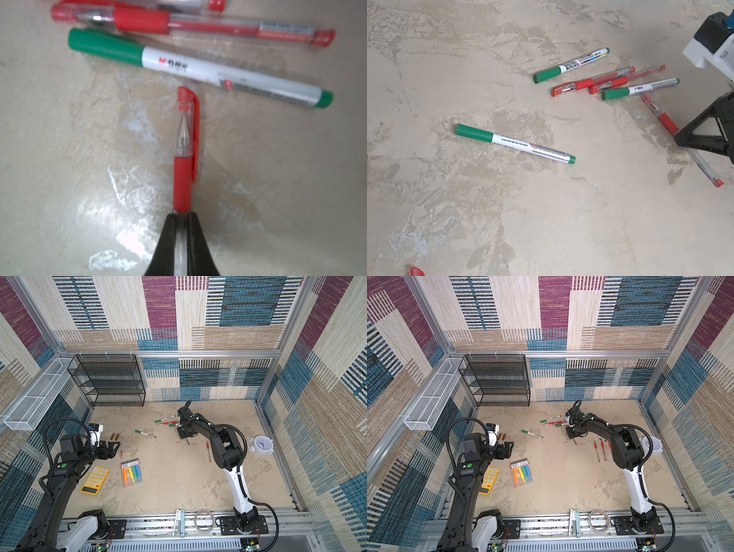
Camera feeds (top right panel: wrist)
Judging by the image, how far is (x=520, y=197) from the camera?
0.333 meters

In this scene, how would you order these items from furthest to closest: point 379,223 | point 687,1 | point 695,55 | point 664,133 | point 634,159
1. point 687,1
2. point 664,133
3. point 634,159
4. point 695,55
5. point 379,223

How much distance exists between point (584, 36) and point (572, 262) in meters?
0.330

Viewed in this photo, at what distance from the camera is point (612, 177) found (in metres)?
0.388

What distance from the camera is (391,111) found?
334mm

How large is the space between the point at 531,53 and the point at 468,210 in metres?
0.238

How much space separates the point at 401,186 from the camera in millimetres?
294

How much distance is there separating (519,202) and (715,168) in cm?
28.2

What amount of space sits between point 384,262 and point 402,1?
33.5 centimetres

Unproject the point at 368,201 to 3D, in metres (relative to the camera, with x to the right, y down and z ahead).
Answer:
(-0.177, 0.057, 0.276)

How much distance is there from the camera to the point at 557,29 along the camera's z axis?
0.499 metres

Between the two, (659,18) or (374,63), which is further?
(659,18)

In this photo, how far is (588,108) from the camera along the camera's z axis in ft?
1.424

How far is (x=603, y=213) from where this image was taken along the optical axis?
35.7 cm

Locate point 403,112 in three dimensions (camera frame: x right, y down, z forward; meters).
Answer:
(-0.167, -0.026, 0.338)

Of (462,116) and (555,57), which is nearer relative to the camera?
(462,116)

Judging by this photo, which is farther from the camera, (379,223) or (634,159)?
(634,159)

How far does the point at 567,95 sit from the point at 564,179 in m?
0.120

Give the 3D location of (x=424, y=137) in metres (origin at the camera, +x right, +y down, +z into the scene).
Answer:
(-0.141, 0.000, 0.332)

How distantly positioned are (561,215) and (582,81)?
0.185 metres

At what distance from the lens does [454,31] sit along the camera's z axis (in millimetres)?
429

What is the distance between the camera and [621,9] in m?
0.582

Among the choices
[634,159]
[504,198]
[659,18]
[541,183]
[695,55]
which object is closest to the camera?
[504,198]
